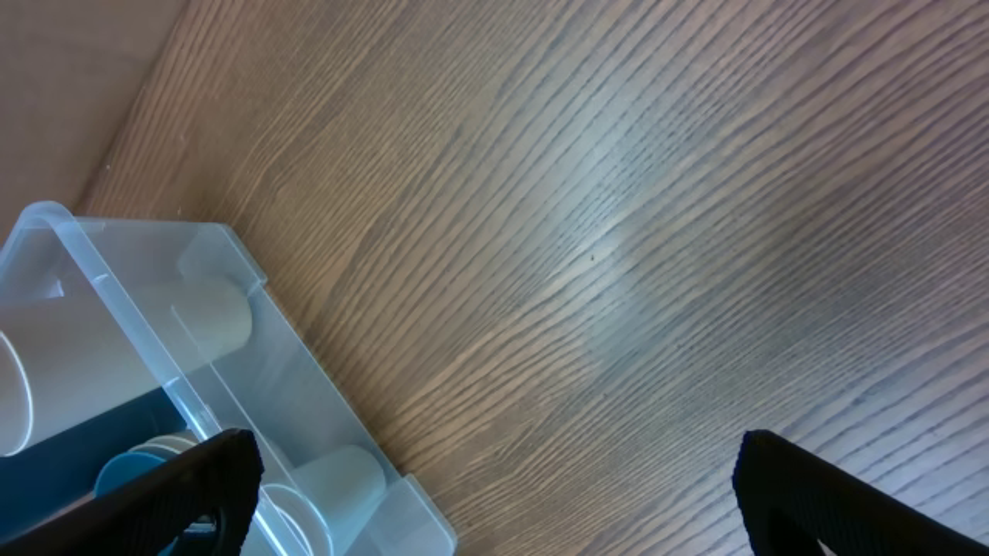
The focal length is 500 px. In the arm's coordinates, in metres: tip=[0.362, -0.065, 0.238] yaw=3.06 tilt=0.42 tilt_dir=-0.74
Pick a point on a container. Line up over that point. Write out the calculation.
Container: pixel (255, 386)
Where the gripper would land: (620, 268)
Gap right in the picture ~ -0.268 m
Gap up in the picture ~ -0.103 m
Picture right, in the arm's axes = (cos(yaw), sin(yaw)) = (cos(3.06), sin(3.06)) = (-0.997, 0.082)
Picture up, in the arm's axes = (-sin(yaw), cos(yaw)) = (-0.082, -0.997)
Move = gap right * picture right + gap up * picture up = -0.268 * (-0.997, 0.082) + (-0.103) * (-0.082, -0.997) = (0.276, 0.081) m
New position = tip + move = (0.362, -0.065) + (0.276, 0.081) = (0.638, 0.016) m
Length of the move = sqrt(0.276**2 + 0.081**2) = 0.288 m
Already lined up (within 0.02 m)? 0.288 >= 0.02, so no
